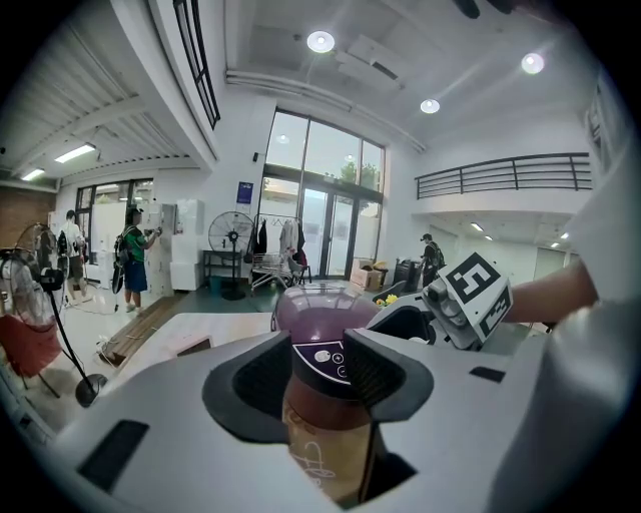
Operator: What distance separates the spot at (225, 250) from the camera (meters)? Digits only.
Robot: 2.75
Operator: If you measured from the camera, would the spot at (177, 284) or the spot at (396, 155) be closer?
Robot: spot at (177, 284)
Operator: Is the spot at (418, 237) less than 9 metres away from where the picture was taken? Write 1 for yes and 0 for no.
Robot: 1
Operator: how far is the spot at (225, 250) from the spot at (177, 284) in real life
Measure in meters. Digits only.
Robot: 1.13
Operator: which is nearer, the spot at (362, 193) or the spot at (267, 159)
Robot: spot at (267, 159)
